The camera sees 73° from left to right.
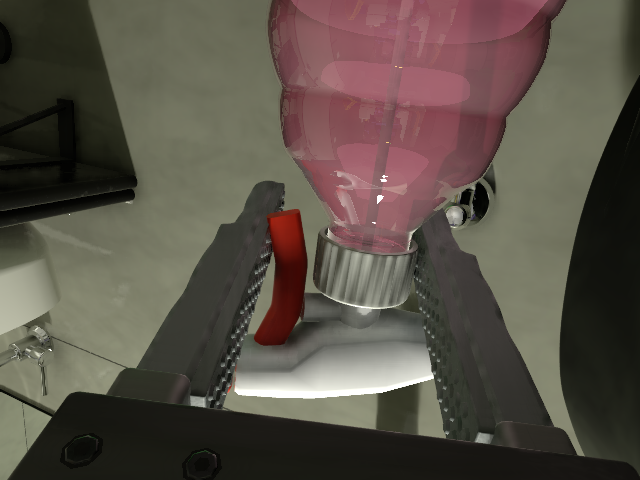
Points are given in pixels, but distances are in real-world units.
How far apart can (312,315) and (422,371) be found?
45 millimetres

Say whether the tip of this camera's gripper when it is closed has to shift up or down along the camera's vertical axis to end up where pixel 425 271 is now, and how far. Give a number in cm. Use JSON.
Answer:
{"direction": "down", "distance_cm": 2.1}

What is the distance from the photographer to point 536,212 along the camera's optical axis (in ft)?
1.444

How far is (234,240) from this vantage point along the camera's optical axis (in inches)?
4.81

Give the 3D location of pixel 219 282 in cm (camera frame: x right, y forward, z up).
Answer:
(-2.4, 10.4, -1.0)

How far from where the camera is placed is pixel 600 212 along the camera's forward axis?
331 millimetres

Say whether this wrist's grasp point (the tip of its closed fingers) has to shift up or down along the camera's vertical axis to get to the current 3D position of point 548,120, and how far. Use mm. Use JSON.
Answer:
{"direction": "up", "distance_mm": 103}

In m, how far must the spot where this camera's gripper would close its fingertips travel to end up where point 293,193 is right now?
0.376

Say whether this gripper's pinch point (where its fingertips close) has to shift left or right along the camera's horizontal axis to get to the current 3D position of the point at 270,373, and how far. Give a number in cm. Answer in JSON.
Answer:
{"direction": "left", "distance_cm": 2.6}

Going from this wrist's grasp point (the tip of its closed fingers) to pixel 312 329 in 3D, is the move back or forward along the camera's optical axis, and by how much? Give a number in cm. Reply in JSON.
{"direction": "back", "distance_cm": 2.2}

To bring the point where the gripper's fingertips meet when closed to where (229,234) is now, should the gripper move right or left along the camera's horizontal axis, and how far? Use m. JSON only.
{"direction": "left", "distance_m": 0.036}

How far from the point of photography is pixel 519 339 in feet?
1.564

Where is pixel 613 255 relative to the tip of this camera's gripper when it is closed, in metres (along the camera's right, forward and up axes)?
(0.202, 0.147, -0.023)

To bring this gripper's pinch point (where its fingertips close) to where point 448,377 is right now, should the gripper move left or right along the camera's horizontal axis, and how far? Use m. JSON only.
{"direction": "right", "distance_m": 0.018}

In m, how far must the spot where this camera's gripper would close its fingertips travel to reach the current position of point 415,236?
0.032

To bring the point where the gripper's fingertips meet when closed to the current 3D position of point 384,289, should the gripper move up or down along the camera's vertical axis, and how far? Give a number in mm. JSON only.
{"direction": "down", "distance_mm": 26}

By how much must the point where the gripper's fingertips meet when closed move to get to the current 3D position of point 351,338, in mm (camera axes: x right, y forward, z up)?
(0, -25, -44)

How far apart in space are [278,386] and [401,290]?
5.1 centimetres

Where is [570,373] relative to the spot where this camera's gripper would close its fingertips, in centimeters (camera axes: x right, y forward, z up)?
(20.4, 20.4, -12.5)

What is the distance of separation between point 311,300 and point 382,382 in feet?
0.127
